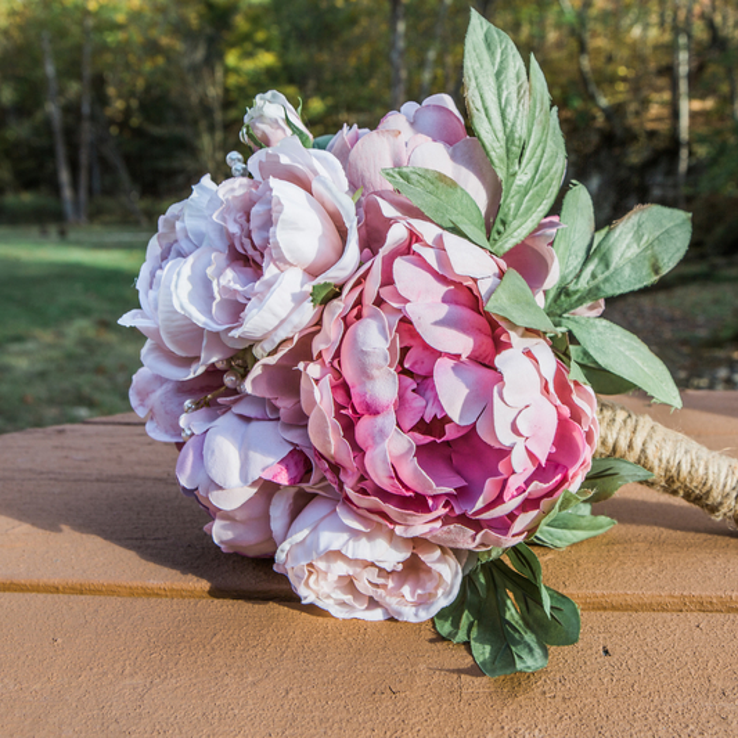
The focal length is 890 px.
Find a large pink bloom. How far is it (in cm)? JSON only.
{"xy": [443, 391], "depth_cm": 34.5}
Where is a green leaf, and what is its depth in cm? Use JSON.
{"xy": [514, 129], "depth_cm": 38.1}
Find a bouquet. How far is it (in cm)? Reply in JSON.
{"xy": [403, 356], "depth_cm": 36.9}
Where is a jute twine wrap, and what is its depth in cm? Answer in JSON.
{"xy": [706, 477], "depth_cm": 45.8}
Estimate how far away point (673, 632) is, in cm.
39.6
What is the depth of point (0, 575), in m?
0.433
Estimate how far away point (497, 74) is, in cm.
38.1
